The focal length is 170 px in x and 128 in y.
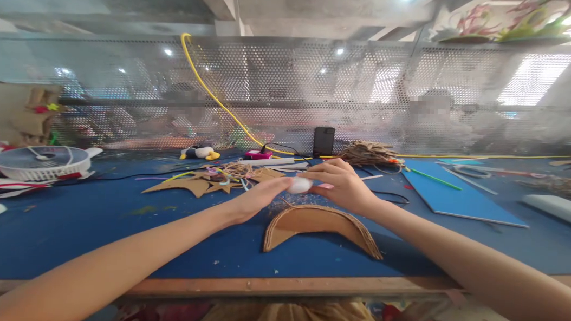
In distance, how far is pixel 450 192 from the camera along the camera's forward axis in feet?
1.47

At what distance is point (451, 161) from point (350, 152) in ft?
1.43

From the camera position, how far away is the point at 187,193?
41.5 centimetres

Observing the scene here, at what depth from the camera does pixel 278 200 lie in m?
0.39

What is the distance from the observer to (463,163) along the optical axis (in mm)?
678

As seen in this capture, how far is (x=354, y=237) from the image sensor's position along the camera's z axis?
280mm

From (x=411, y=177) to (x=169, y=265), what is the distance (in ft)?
2.12

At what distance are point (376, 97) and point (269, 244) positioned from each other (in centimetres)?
69.4

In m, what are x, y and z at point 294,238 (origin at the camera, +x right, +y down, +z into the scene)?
(0.015, 0.173, 0.277)

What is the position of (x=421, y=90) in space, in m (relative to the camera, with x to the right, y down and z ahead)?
(0.467, -0.318, 0.607)

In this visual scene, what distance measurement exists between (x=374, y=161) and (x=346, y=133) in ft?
0.63

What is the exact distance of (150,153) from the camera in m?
0.71

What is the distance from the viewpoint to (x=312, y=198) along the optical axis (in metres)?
0.40

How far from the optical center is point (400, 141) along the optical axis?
32.55 inches

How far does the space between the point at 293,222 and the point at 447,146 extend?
3.346 feet

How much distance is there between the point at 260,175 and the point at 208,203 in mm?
179

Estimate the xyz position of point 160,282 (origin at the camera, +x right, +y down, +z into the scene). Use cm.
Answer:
(-15.9, 20.7, 20.8)

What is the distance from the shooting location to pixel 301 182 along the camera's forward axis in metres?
0.29
